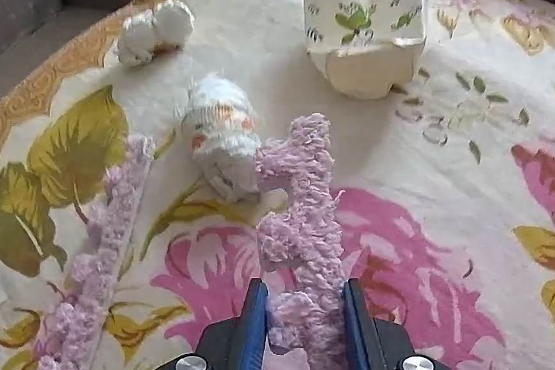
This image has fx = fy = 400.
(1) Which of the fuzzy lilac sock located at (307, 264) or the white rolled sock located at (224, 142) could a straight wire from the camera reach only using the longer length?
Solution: the white rolled sock
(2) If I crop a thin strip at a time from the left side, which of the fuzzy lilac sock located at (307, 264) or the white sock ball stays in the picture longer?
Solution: the fuzzy lilac sock
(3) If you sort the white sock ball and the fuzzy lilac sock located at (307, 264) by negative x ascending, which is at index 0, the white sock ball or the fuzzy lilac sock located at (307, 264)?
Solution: the fuzzy lilac sock
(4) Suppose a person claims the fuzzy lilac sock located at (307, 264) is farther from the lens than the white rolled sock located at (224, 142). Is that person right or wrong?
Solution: wrong
